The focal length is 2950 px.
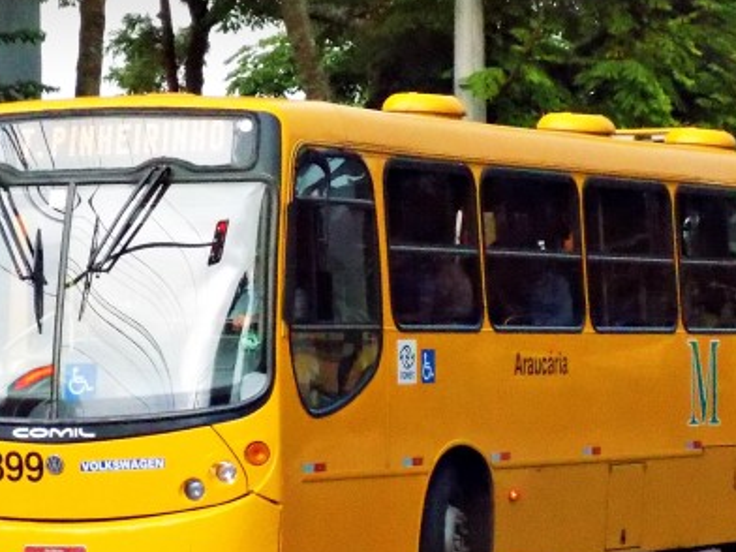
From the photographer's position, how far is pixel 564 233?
19062 millimetres

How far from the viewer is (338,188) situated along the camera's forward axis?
1662 centimetres

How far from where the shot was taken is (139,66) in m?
44.0

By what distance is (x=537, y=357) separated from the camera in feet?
61.2

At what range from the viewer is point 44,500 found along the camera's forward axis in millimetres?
15962

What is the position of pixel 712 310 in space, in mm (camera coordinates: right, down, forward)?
(2460, 248, 21012)

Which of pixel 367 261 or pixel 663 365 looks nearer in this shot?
pixel 367 261

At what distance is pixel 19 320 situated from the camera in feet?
53.2

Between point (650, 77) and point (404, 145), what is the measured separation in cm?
1292

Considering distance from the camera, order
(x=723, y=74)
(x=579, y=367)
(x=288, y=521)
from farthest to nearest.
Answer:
(x=723, y=74)
(x=579, y=367)
(x=288, y=521)

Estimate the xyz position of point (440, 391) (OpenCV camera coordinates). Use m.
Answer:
(0.43, 0.68, 17.44)

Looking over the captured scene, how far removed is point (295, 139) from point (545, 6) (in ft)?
40.7

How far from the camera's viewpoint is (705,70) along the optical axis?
1279 inches

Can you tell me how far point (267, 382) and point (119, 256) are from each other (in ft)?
3.57

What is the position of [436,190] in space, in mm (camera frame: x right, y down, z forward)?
(411, -512, 17683)

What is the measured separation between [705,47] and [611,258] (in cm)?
1286

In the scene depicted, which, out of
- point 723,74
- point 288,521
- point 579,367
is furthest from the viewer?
point 723,74

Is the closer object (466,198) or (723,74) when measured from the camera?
(466,198)

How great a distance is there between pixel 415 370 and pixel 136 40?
25.0 meters

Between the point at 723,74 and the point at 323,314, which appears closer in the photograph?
the point at 323,314

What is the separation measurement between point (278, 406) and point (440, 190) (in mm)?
2452

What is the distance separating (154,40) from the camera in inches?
1613

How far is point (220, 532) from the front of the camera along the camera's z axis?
1569 cm
